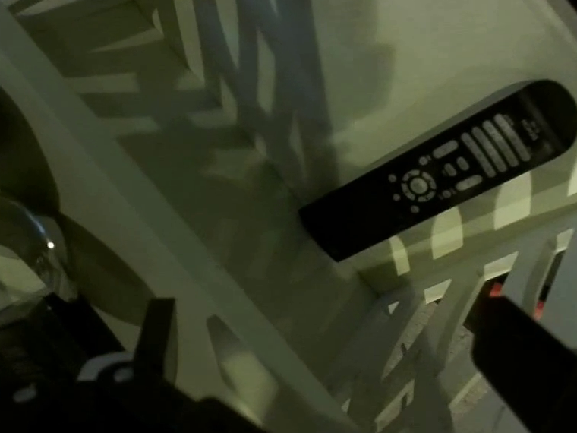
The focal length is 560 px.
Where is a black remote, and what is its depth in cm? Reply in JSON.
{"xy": [514, 134], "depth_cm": 36.4}
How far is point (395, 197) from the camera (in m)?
0.444
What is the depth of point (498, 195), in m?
0.420
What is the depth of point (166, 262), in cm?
16.9
